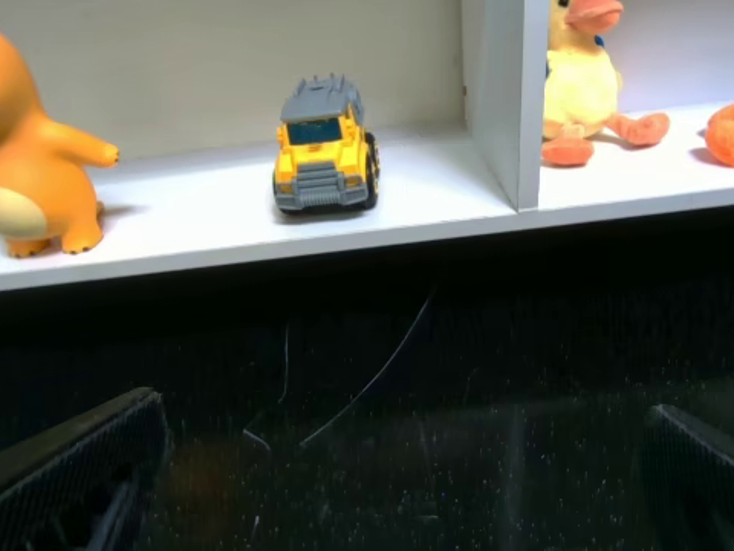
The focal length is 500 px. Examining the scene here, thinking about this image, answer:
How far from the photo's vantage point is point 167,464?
288 millimetres

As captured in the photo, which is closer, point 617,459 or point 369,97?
point 617,459

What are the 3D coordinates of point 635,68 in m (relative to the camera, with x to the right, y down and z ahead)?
(0.225, -0.174, 0.408)

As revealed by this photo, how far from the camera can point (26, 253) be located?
32.2 cm

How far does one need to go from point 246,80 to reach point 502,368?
32.1cm

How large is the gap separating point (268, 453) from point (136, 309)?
214mm

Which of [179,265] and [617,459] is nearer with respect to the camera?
[617,459]

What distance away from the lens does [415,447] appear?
275 mm

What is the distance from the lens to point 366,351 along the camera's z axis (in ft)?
1.14

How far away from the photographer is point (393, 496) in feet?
0.83

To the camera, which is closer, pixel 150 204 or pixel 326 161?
pixel 326 161

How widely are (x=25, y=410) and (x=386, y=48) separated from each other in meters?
0.39

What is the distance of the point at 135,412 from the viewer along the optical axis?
0.09m

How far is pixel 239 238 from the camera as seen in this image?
12.12 inches

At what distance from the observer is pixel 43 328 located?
0.42m

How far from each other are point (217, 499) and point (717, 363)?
30.1 centimetres

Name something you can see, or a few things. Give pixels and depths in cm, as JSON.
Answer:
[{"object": "yellow truck", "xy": [323, 146], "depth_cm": 29.4}, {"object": "yellow duck", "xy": [586, 83], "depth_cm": 32.7}, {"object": "orange toy", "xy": [5, 140], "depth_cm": 29.0}, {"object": "white shelf", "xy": [205, 230], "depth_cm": 32.2}]

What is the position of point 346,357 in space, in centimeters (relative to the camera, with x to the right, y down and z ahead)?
(-1.4, 5.7, 34.6)
